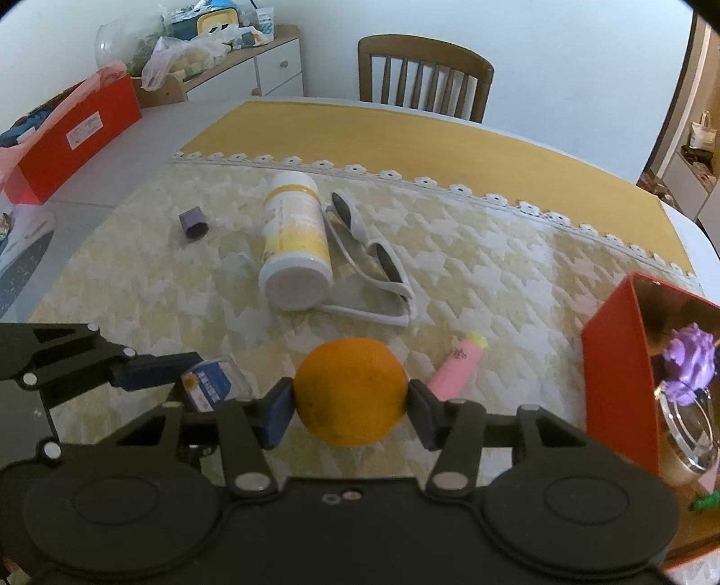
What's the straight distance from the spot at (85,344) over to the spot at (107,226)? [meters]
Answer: 0.221
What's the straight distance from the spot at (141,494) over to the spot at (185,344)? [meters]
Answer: 0.174
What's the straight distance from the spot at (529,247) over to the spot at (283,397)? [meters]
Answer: 0.236
